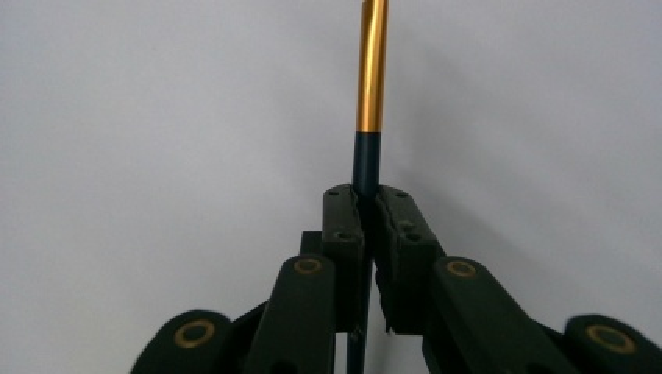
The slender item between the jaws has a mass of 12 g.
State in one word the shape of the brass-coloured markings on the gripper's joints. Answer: Rings
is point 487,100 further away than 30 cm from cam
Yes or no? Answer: no
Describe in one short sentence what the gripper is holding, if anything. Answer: The gripper is holding a thin, dark stick with a shiny gold section.
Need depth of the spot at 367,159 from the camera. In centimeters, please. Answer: about 8.7 cm
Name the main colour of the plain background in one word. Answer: Grey
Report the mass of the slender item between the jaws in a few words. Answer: 12 g
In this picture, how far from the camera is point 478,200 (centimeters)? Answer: about 13.5 cm
